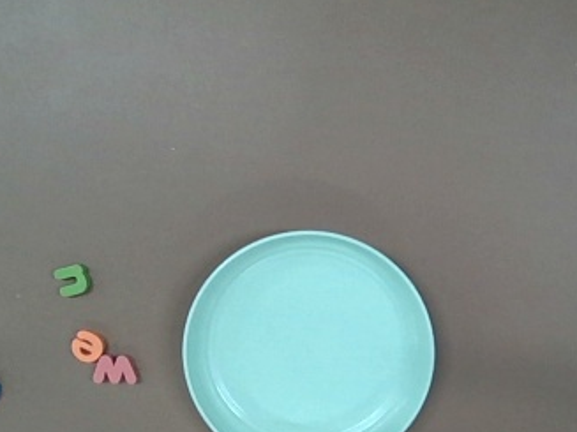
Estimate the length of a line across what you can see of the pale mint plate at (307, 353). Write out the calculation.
Real size ~ 19.8 cm
Edge pixels: (184, 352), (433, 352)
Apparent size = 433 - 184 = 249 px
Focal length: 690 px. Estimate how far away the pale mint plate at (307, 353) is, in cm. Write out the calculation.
Distance from the camera = focal length * real size / apparent size = 690 * 19.8 / 249 = 54.9 cm
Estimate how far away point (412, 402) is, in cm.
55.6
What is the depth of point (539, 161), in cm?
53.6
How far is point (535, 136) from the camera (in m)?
0.532
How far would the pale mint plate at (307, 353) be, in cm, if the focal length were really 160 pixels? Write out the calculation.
Distance from the camera = focal length * real size / apparent size = 160 * 19.8 / 249 = 12.7 cm
